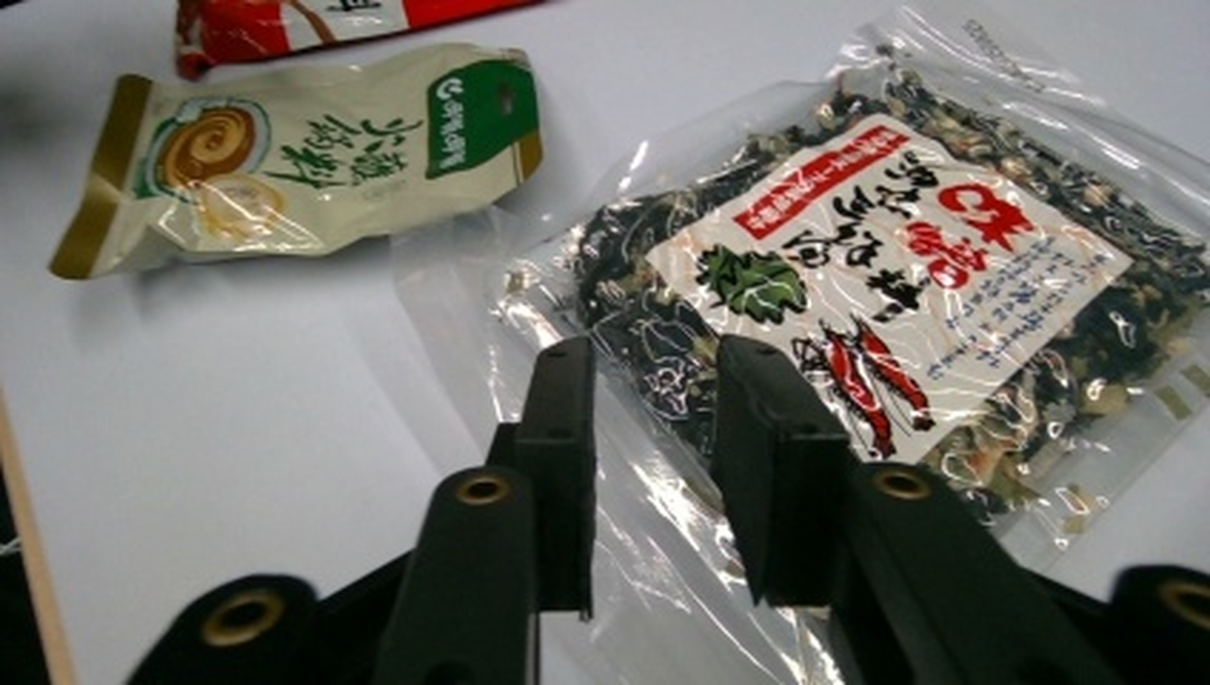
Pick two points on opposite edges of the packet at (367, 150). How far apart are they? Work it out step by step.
Actual size: about 17.5 cm
Edge pixels: (89, 178), (538, 133)
Apparent size = sqrt((538 - 89)^2 + (178 - 133)^2) = 451 px
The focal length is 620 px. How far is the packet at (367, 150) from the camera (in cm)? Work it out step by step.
Depth = focal length * actual size / apparent size = 620 * 17.5 / 451 = 24.1 cm
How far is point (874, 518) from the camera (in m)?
0.064
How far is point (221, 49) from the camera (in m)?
0.301
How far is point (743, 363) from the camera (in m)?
0.094
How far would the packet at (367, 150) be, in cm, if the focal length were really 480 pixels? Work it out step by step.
Depth = focal length * actual size / apparent size = 480 * 17.5 / 451 = 18.6 cm
